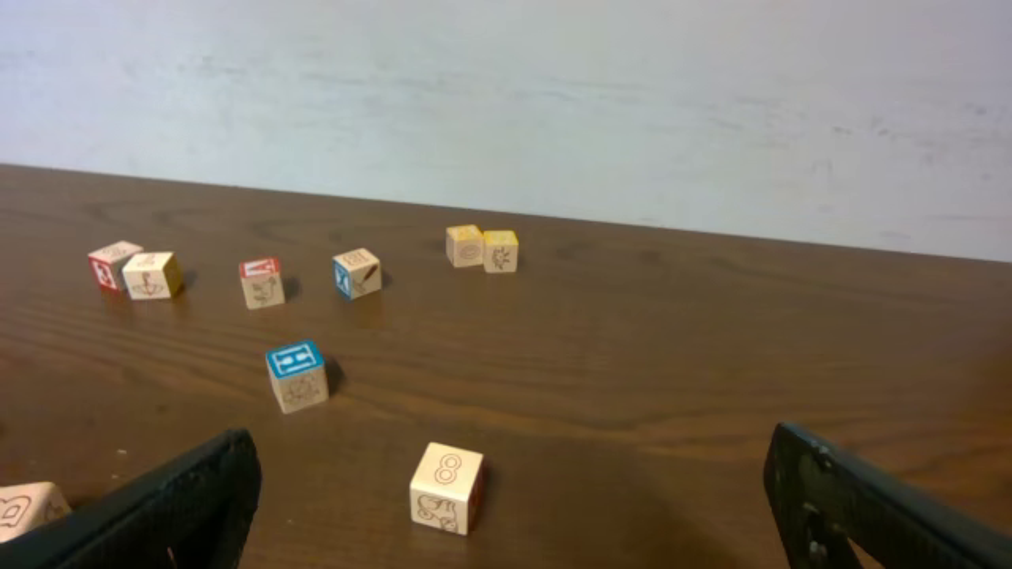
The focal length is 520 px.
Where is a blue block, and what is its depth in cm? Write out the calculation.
Position in the image: (296, 357)
Endpoints: (269, 367), (320, 352)
Size in the image = √((320 − 269)² + (367 − 352)²) = 53 px
Actual size ≈ 3.2 cm
Distance from the camera = focal length × actual size / size in the image = 520 × 3.2 / 53 = 31.4 cm
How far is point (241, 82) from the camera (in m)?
0.573
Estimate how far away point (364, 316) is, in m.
0.421
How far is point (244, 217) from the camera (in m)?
0.566
